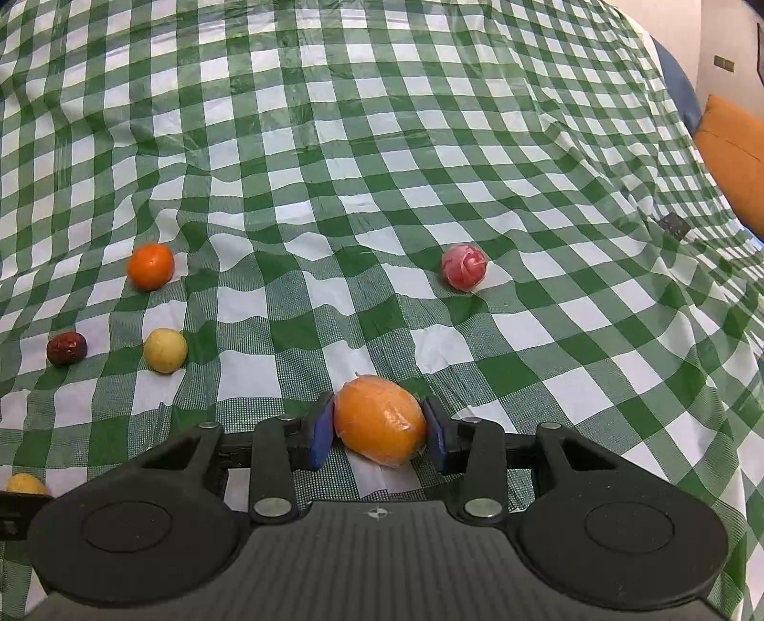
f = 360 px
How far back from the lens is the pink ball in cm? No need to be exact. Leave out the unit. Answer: 22
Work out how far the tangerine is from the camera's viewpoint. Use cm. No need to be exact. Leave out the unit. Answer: 21
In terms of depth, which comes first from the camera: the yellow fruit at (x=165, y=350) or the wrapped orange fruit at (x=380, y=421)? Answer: wrapped orange fruit
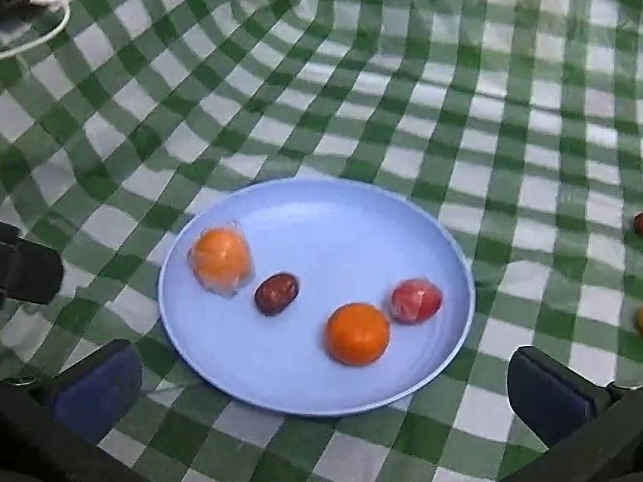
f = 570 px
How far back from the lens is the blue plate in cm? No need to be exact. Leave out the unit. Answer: 42
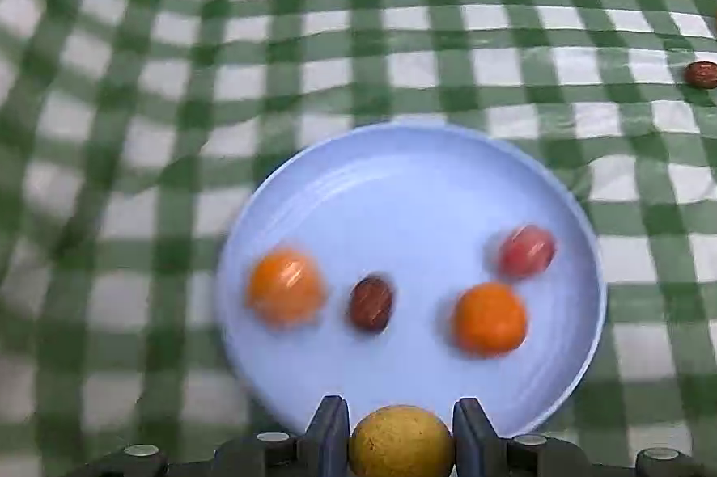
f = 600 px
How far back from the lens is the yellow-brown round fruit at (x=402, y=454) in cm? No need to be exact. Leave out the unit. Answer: 13
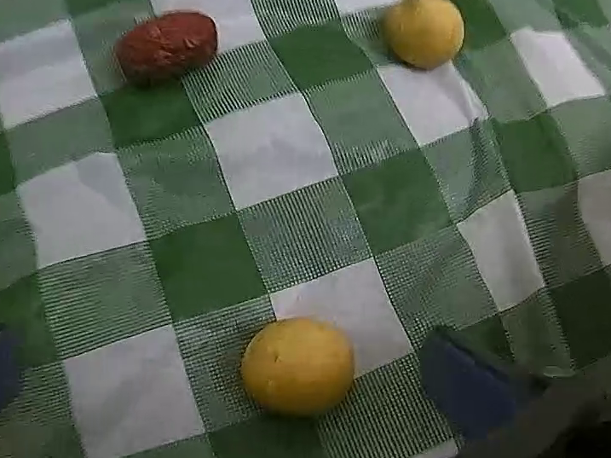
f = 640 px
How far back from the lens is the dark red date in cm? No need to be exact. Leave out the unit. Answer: 19
